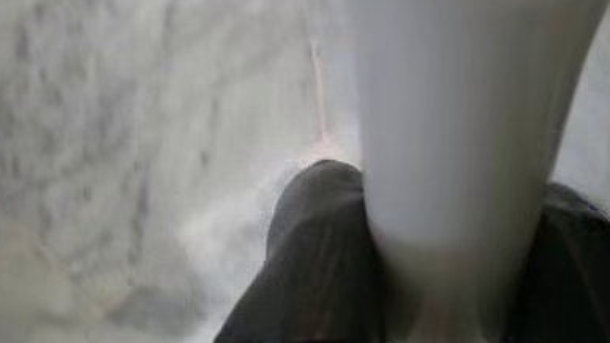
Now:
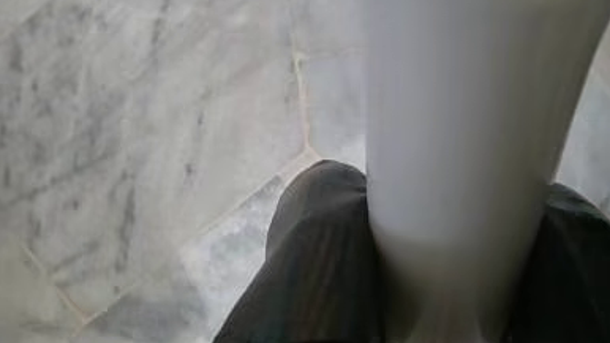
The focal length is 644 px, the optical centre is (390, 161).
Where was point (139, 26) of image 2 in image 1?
[151, 11]
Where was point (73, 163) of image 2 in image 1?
[84, 153]
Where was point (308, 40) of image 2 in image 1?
[326, 26]
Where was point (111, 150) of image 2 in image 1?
[123, 140]
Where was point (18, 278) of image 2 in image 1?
[28, 270]
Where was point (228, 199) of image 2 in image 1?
[245, 189]
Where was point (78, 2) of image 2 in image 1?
out of view
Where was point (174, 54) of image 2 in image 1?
[187, 41]
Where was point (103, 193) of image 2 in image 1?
[115, 183]
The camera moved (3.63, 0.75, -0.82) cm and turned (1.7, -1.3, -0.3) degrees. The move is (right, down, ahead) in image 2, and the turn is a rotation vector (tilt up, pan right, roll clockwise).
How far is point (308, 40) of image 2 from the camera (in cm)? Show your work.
In image 1: (326, 26)
Lens distortion: small
With the camera's turn undone = (326, 26) rotated by (-1.7, 1.3, 0.3) degrees = (342, 46)
Shift in x = 342 − 308 = 34 px
Pixels from centre = 342 − 390 = -48 px
Depth = (focal length × move right − pixels from centre × move ahead) / shift = (644 × 3.63 − (-48) × (-0.82)) / 34 = (2337.72 − 39.36) / 34 = 2298.36 / 34 = 67.6 cm
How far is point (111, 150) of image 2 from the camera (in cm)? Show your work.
In image 1: (123, 140)
Lens distortion: small
With the camera's turn undone = (123, 140) rotated by (-1.7, 1.3, 0.3) degrees = (140, 158)
Shift in x = 140 − 111 = 29 px
Pixels from centre = 140 − 390 = -250 px
Depth = (focal length × move right − pixels from centre × move ahead) / shift = (644 × 3.63 − (-250) × (-0.82)) / 29 = (2337.72 − 205) / 29 = 2132.72 / 29 = 73.5 cm
